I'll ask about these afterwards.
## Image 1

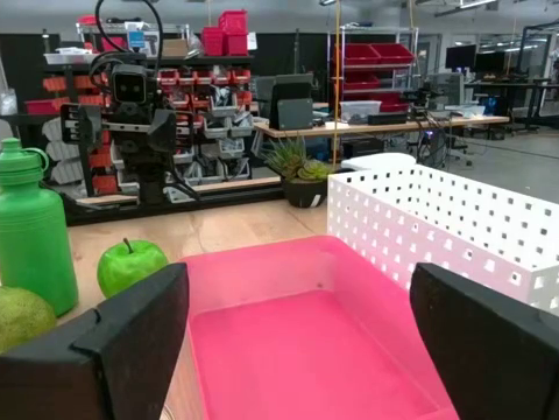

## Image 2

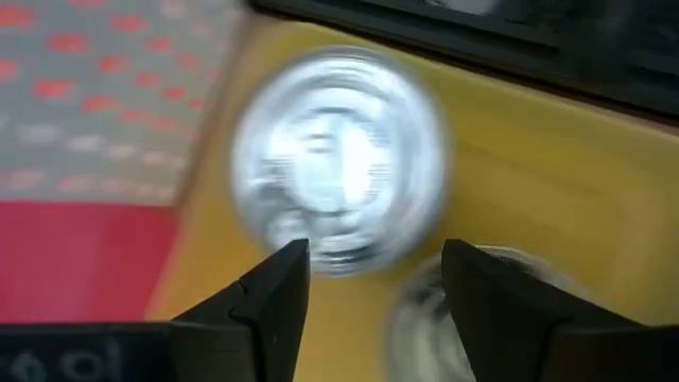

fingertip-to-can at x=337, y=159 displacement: left 12 mm, then up 25 mm, then forward 19 mm
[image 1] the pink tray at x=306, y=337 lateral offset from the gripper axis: right 33 mm
